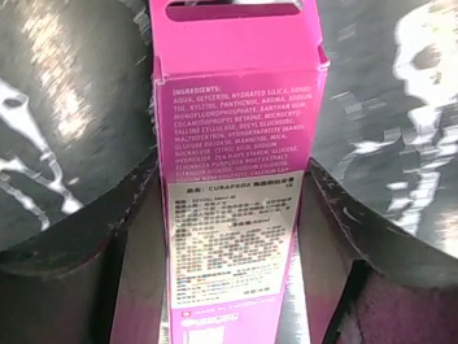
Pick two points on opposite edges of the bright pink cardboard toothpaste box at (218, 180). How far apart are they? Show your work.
Real span ≈ 3.5 cm
Edges: (162, 184), (302, 175)
Span in pixels = sqrt((302 - 162)^2 + (184 - 175)^2) = 140 px
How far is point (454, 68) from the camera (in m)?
0.21
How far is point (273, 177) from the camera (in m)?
0.13
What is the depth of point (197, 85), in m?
0.10
